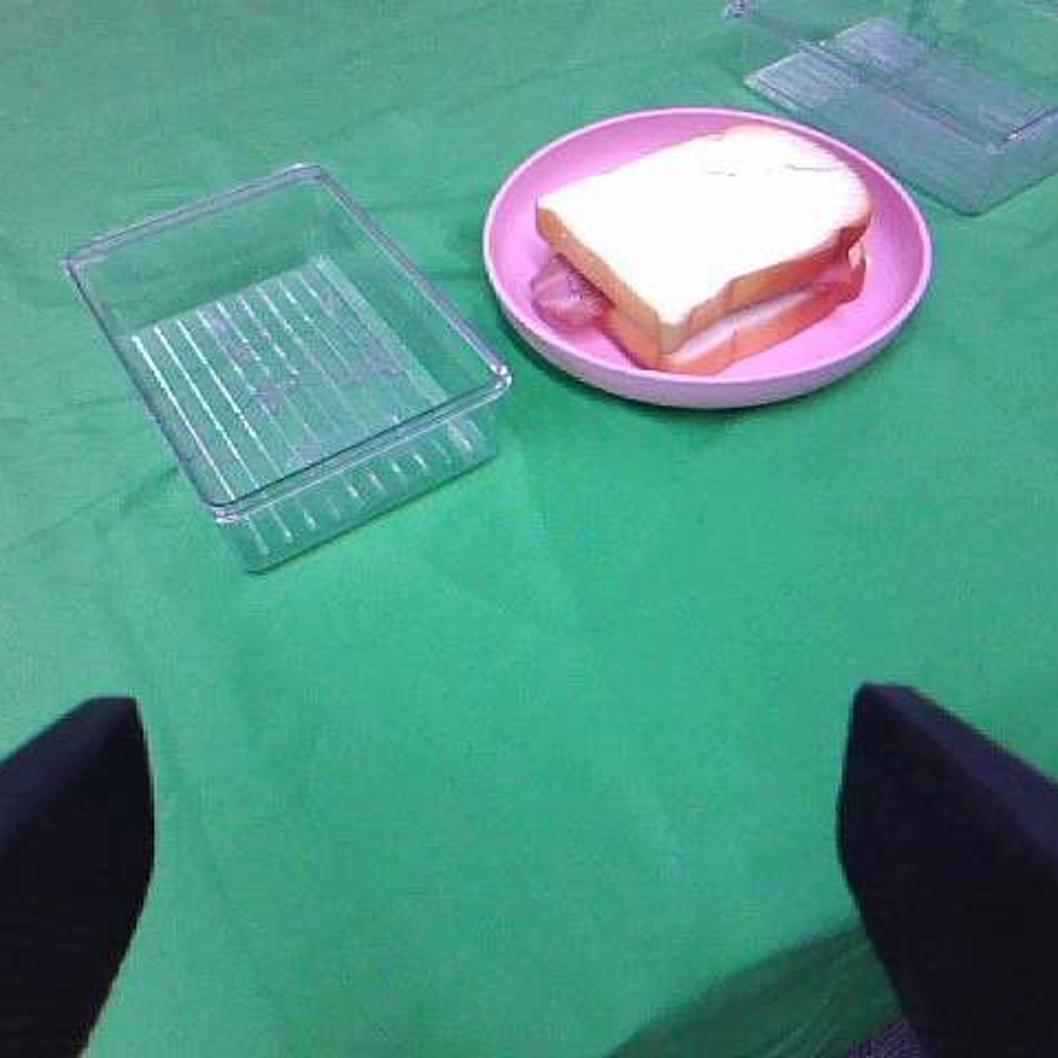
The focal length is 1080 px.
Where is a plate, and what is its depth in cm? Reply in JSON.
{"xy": [840, 342], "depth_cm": 50.4}
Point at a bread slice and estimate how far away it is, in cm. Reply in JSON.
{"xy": [708, 225], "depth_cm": 49.5}
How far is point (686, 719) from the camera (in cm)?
39.2
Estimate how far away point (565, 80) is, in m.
0.679
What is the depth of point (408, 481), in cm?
45.7
